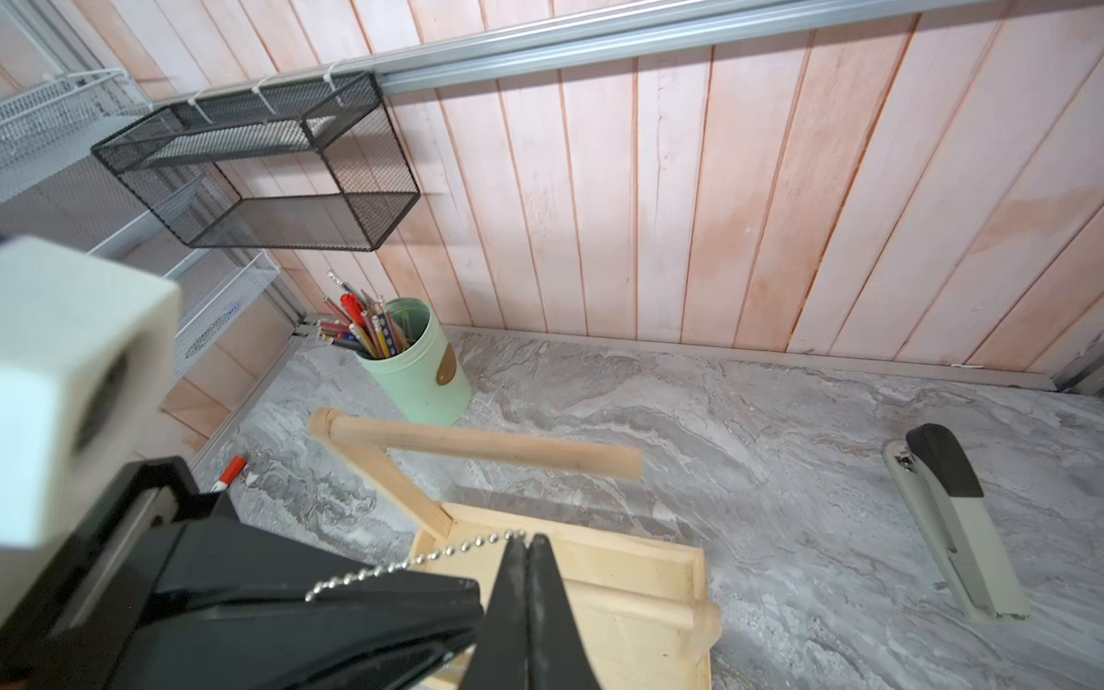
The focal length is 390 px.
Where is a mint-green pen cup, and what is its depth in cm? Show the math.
Location: (420, 377)
Endpoints: (385, 392), (447, 339)
Span in the image = √((447 - 385)² + (392 - 339)²) = 82 px
True span ≈ 10.0 cm
Distance = focal length · true span / span in the image = 390 · 10.0 / 82 = 47.6 cm
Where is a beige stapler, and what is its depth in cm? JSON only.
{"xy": [926, 461], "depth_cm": 37.2}
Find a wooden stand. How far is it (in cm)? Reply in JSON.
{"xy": [646, 612], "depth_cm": 26.0}
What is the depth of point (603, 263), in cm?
52.7
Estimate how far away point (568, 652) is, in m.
0.06
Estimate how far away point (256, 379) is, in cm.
74.8
